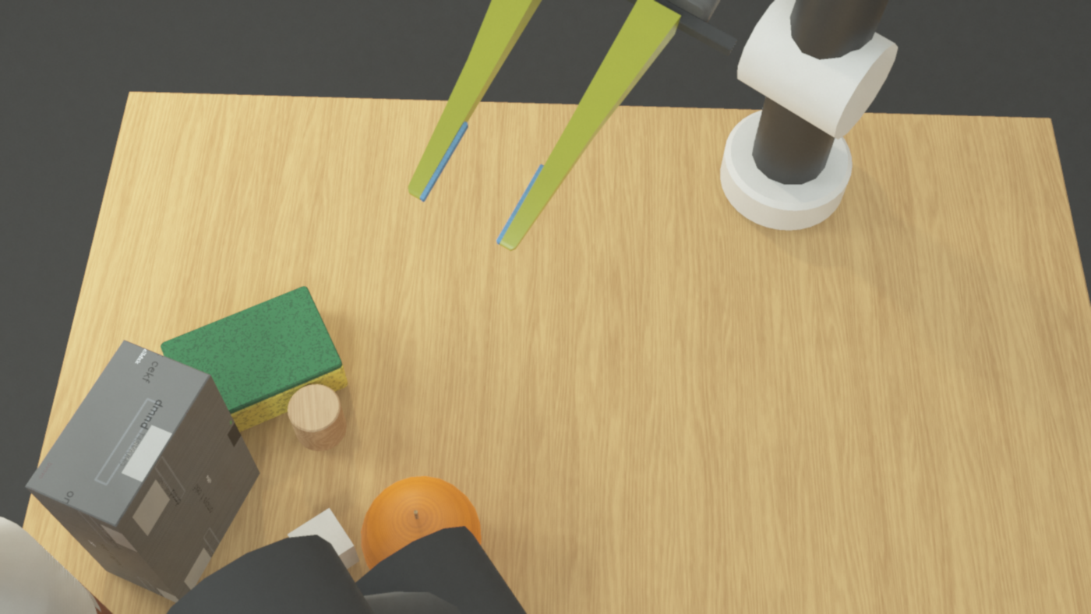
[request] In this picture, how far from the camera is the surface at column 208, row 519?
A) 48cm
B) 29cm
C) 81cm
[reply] C
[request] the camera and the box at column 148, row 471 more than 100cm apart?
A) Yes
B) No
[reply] B
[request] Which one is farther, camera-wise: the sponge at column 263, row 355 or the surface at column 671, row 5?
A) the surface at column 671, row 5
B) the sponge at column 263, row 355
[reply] B
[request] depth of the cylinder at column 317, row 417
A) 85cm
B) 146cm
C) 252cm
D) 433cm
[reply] A
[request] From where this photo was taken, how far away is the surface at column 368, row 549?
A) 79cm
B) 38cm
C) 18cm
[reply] A
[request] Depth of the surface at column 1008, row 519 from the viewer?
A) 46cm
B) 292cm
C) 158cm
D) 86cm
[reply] D
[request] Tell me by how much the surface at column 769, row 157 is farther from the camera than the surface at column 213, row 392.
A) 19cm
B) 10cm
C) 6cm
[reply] A
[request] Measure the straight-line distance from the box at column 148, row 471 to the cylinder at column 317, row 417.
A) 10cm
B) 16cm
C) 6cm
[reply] B
